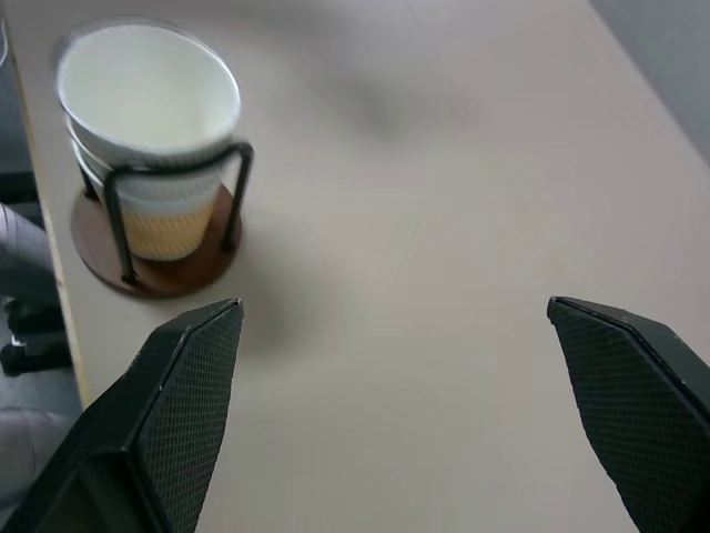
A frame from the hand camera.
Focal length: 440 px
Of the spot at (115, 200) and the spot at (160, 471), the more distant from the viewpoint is the spot at (115, 200).
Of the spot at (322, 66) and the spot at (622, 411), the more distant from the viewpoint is the spot at (322, 66).
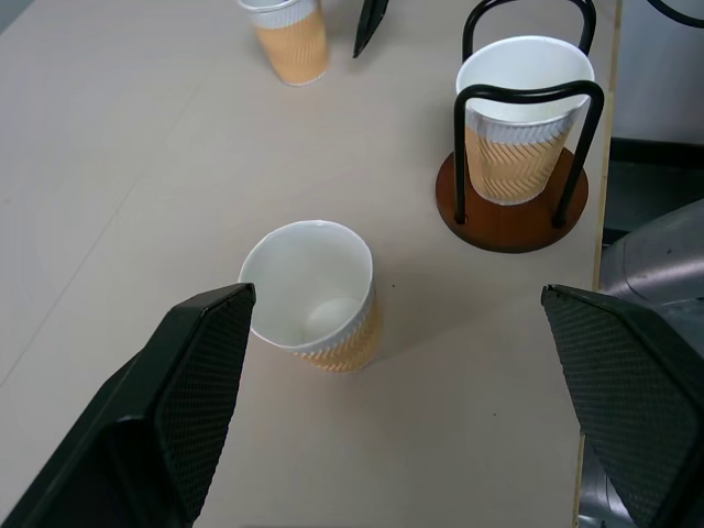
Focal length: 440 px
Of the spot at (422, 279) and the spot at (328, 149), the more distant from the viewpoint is the spot at (328, 149).
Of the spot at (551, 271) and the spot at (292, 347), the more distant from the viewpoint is the spot at (551, 271).
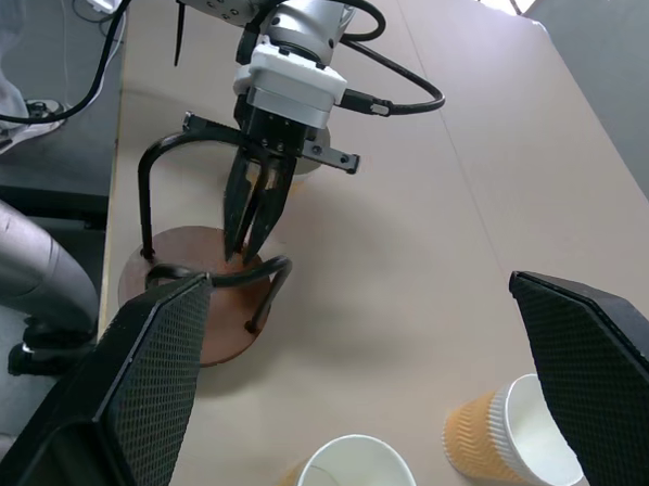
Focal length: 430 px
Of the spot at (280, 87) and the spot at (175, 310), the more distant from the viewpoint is the spot at (280, 87).
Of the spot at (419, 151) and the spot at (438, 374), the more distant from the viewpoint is the spot at (419, 151).
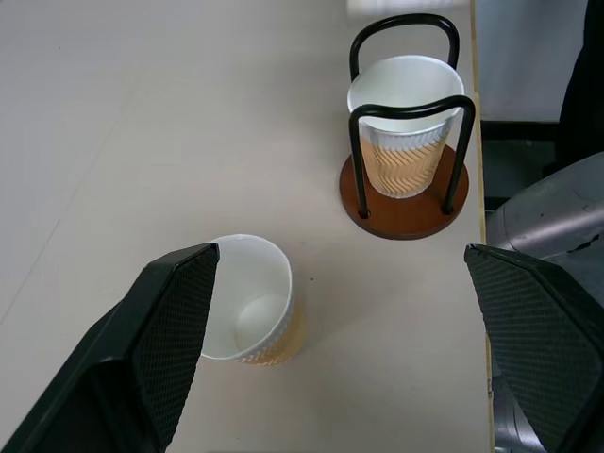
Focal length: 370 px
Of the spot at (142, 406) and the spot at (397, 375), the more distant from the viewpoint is the spot at (397, 375).
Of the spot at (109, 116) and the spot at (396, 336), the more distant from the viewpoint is the spot at (109, 116).
